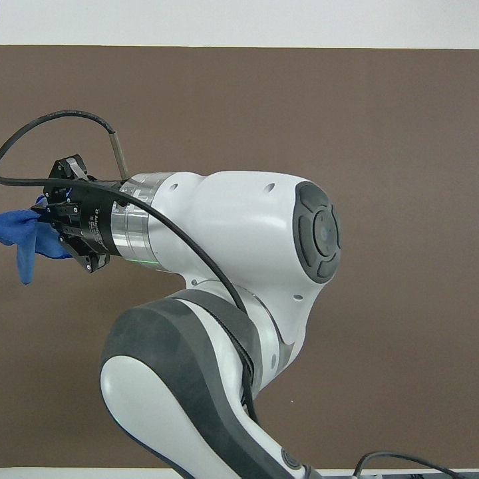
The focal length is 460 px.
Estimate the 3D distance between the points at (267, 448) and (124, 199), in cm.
21.7
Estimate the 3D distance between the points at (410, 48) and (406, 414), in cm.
69.7
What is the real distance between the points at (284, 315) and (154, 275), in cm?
52.8
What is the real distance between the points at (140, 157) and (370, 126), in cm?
44.9
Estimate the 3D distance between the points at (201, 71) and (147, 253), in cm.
61.8
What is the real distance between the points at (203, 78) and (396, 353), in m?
0.64
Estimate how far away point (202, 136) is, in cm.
88.1
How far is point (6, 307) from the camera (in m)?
0.84
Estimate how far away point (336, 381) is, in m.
0.83
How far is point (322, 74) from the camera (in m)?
0.89
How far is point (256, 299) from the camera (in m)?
0.34
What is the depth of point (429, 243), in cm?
84.9
